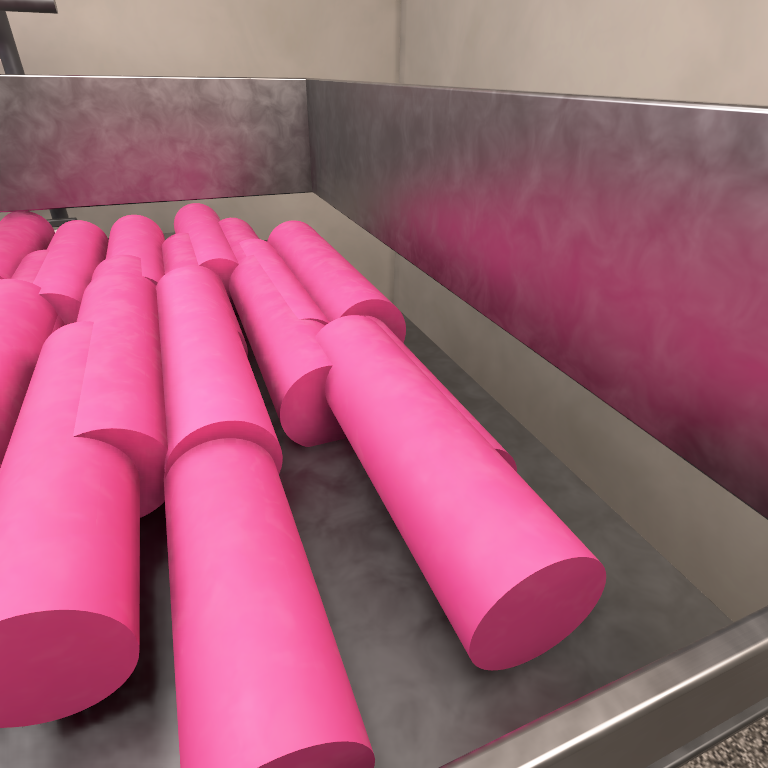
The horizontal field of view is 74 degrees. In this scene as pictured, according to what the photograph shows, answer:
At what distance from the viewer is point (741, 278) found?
0.473m

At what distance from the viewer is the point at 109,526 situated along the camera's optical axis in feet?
1.605

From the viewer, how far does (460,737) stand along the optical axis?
471 mm

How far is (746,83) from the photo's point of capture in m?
1.139

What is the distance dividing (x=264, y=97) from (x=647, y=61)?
1.112 meters

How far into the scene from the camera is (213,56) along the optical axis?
2.322 metres

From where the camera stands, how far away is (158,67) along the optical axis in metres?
2.266

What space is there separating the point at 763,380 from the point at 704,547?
1.251m

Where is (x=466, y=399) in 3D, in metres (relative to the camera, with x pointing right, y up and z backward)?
(0.157, -0.029, -0.959)

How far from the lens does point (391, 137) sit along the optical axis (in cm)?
111.3

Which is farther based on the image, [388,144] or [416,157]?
[388,144]

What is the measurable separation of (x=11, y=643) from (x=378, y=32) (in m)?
2.913

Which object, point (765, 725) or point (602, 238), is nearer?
point (602, 238)

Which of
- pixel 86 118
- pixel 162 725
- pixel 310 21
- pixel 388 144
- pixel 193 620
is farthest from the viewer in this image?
pixel 310 21

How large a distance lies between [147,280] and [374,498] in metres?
0.719

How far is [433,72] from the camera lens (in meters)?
2.349

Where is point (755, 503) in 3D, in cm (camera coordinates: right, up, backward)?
(36.9, -11.9, -50.2)

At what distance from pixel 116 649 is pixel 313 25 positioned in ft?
9.088

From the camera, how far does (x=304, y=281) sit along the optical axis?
110.9 cm

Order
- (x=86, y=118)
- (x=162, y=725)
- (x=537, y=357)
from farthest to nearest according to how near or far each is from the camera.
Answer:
(x=537, y=357) → (x=86, y=118) → (x=162, y=725)

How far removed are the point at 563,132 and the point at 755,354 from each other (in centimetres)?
35.9

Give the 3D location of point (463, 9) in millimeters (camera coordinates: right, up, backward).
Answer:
(323, 1519, -2049)

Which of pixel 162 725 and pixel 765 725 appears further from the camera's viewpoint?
pixel 765 725
